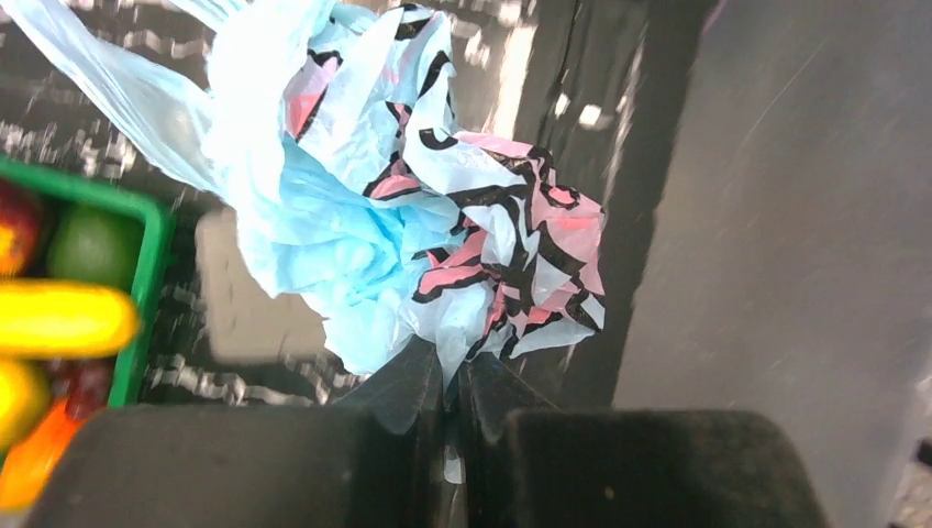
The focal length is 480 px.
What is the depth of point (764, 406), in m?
0.51
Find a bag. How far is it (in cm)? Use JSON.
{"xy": [440, 220], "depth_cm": 12.4}
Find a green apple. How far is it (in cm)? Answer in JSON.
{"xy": [93, 248], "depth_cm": 33.9}
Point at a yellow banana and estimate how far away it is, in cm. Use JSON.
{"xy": [59, 319], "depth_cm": 30.6}
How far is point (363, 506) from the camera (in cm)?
4.0
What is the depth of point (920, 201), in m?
0.48
